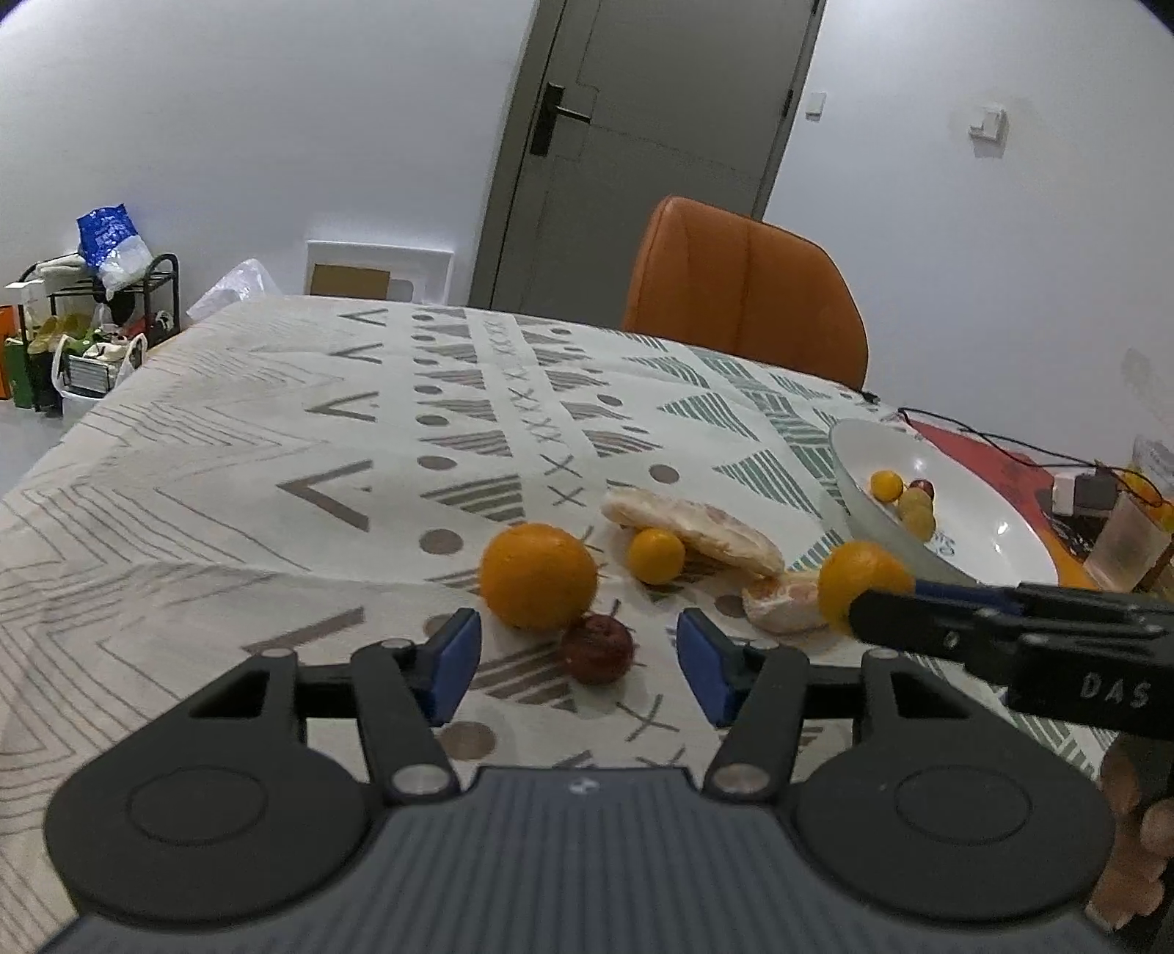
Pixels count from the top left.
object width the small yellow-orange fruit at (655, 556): 0.03 m
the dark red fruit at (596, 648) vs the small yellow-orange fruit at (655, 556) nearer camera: The dark red fruit
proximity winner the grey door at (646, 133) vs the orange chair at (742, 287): The orange chair
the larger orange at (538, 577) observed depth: 0.18 m
